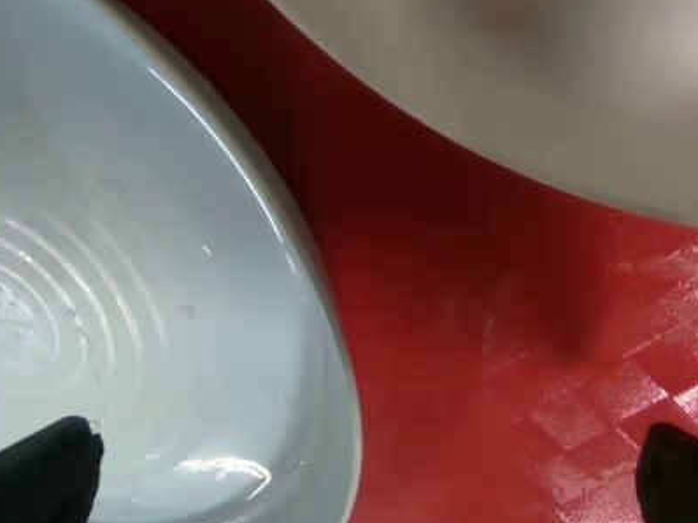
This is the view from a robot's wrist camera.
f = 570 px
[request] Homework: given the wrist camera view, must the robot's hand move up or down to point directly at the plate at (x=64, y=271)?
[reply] Up
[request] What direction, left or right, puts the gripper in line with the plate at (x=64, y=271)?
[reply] Left
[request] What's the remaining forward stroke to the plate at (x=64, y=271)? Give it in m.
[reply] Roughly 0.041m
